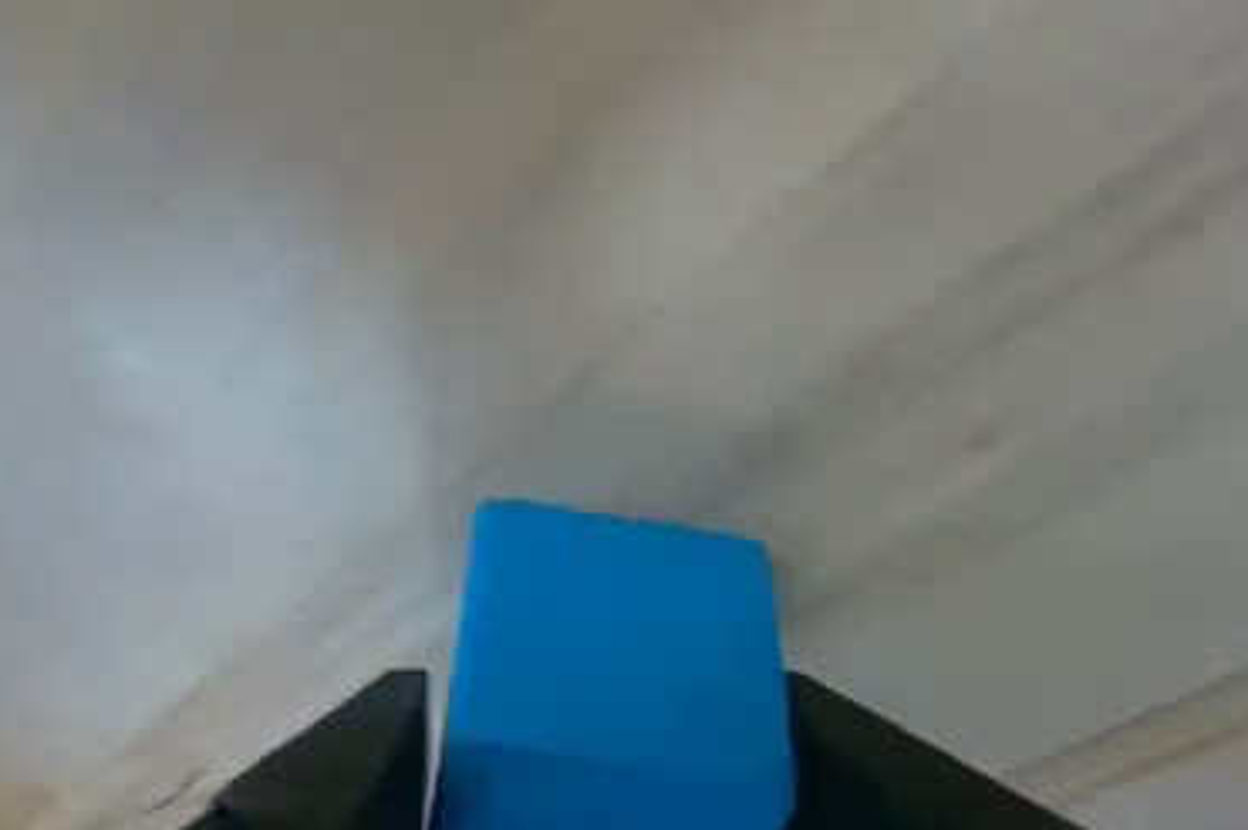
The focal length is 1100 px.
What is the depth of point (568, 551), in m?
0.10
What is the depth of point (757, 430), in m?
0.10
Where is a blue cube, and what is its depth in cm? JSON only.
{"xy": [618, 764], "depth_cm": 8.8}
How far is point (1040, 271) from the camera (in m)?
0.09
